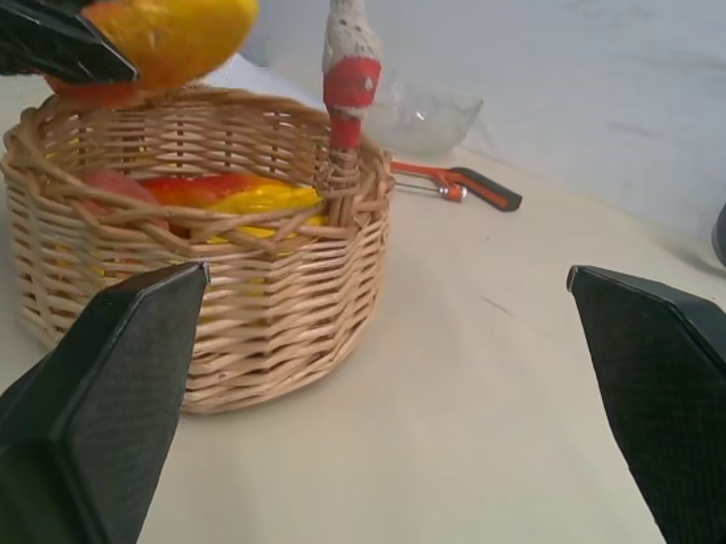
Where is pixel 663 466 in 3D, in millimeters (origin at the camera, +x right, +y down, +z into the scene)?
(42, 27, 74)

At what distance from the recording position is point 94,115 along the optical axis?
0.967 feet

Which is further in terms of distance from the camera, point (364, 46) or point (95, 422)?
point (364, 46)

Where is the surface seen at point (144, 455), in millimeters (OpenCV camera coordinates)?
(-31, 26, 72)

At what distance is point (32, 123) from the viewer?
226mm

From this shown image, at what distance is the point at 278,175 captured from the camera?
1.263 feet

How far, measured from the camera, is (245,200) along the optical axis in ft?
1.034

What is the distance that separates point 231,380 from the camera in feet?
0.756

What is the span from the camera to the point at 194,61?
0.818ft

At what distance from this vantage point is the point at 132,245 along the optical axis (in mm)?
192

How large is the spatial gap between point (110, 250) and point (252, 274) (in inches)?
2.16

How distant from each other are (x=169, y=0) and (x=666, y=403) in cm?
23.8

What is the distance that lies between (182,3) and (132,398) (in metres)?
0.211

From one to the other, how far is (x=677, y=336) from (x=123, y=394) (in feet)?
0.241

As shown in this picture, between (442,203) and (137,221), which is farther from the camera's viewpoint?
(442,203)

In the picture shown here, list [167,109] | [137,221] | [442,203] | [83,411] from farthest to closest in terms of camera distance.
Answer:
[442,203] > [167,109] > [137,221] > [83,411]

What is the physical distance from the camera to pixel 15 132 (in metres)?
0.213

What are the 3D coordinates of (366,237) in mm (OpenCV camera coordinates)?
(2, -16, 237)

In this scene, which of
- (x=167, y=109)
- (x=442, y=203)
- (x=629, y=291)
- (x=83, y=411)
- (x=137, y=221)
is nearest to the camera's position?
(x=83, y=411)

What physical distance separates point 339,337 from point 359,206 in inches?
2.70

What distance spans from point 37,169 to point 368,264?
14.7cm

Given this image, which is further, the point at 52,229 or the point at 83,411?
the point at 52,229

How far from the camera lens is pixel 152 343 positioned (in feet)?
0.244
